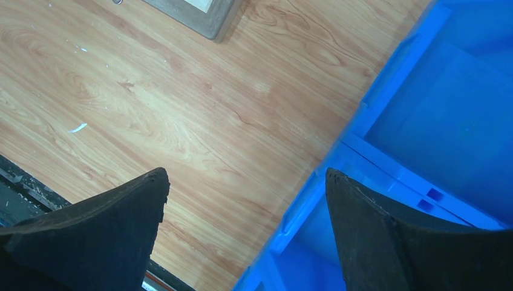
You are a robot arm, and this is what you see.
How far are you from the blue bin at column 424, row 140? Measure from the fingertips. Answer: 238 millimetres
